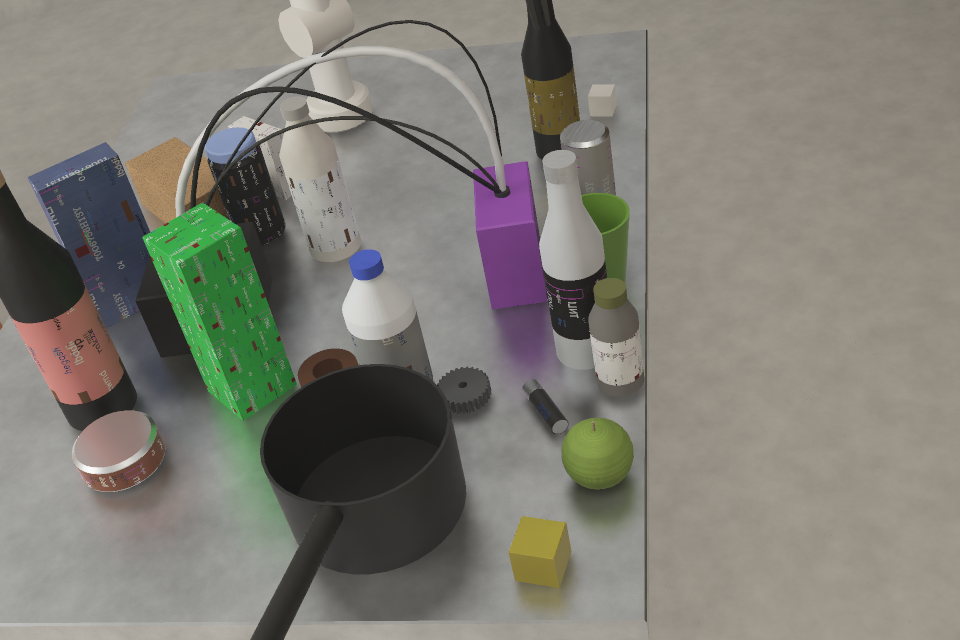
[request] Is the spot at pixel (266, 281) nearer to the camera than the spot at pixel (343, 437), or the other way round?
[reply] The spot at pixel (343, 437)
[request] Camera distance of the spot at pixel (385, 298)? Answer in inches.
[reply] 43.5 in
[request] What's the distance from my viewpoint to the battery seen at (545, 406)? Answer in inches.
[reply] 44.7 in
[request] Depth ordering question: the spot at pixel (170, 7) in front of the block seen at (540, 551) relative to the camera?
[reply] No
